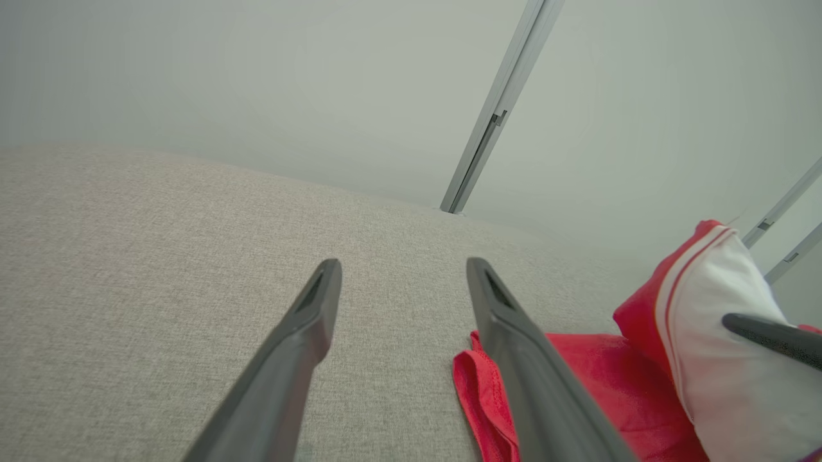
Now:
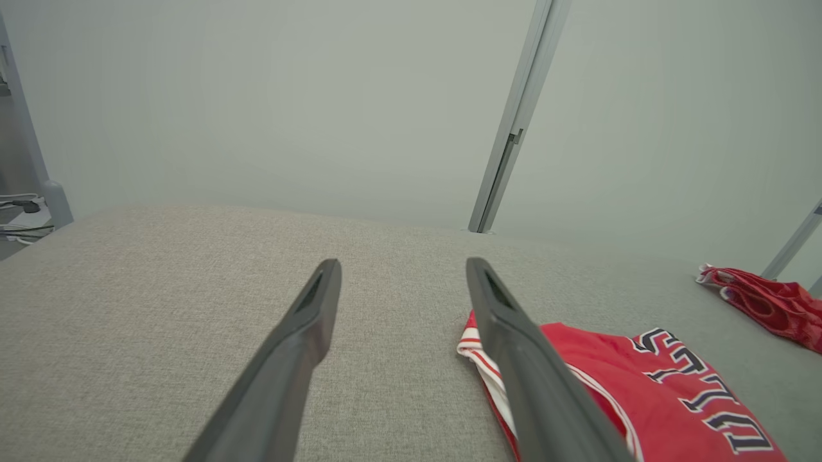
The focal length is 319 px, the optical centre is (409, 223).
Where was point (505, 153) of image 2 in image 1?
[486, 134]
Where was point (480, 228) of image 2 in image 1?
[452, 207]
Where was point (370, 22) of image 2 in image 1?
out of view
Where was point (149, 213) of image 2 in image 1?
[80, 154]
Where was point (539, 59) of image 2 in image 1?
[532, 39]
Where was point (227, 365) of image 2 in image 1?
[158, 342]
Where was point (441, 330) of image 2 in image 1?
[410, 315]
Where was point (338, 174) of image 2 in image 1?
[308, 134]
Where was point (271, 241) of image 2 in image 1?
[224, 200]
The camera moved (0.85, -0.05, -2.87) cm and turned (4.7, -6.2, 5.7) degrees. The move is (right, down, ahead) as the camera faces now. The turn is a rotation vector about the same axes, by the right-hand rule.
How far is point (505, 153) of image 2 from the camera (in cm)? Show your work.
Match in image 1: (486, 134)
Lens distortion: small
Without the rotation = (486, 134) rotated by (-4.7, 6.2, -5.7) degrees = (513, 150)
Shift in x = 513 - 505 = 8 px, too small to triangulate
Depth: about 73.2 cm
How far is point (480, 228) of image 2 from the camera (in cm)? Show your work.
Match in image 1: (452, 207)
Lens distortion: small
Without the rotation = (452, 207) rotated by (-4.7, 6.2, -5.7) degrees = (487, 227)
Shift in x = 487 - 480 = 7 px, too small to triangulate
Depth: about 81.3 cm
